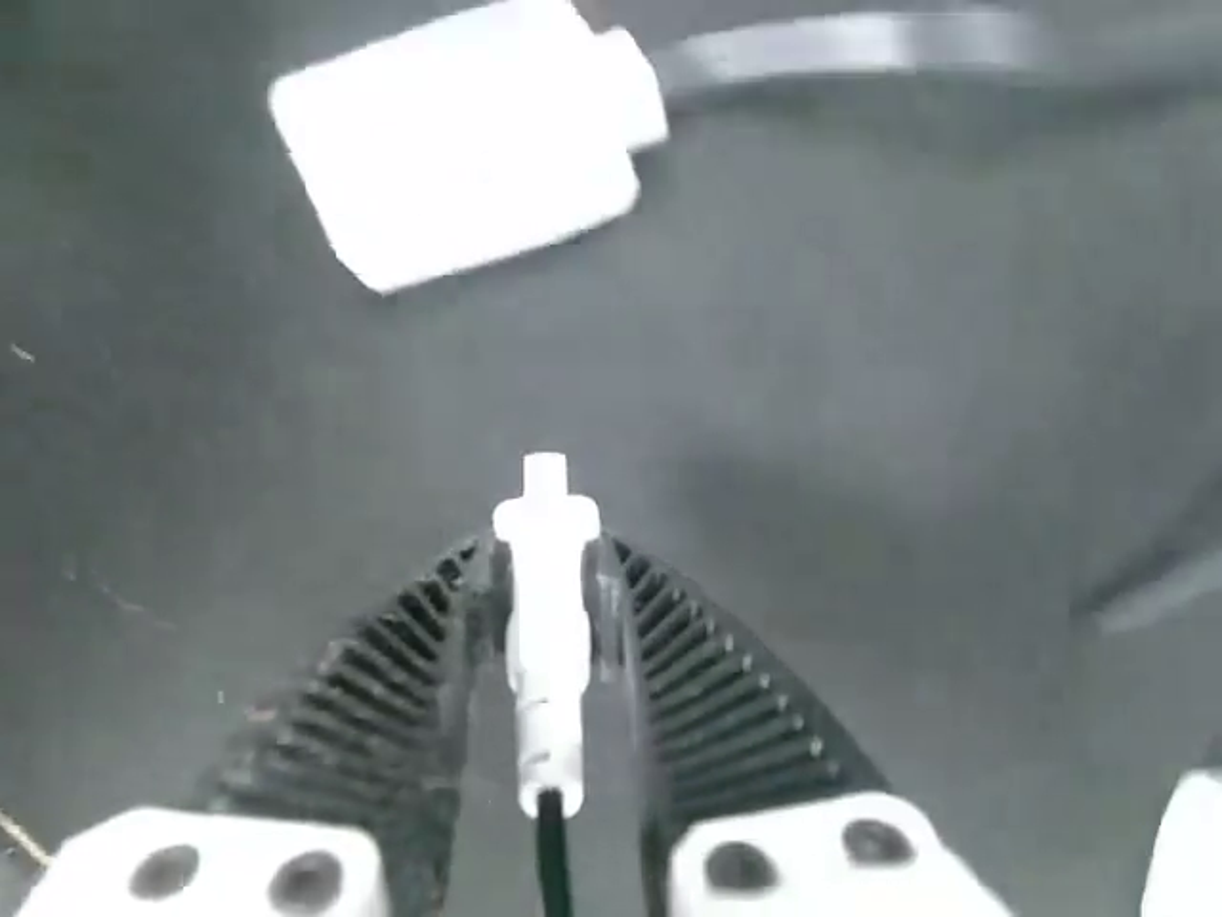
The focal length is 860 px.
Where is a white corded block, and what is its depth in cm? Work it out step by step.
Pixel: (459, 165)
Edge pixels: (310, 199), (656, 73)
Size in the image = sqrt((656 - 310)^2 + (199 - 73)^2) = 368 px
Actual size: about 6.2 cm
Distance from the camera = focal length * actual size / size in the image = 860 * 6.2 / 368 = 14.5 cm
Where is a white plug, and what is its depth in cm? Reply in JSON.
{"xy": [543, 642], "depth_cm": 12.1}
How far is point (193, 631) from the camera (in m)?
0.199
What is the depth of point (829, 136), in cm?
15.4
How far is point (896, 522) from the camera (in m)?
0.185
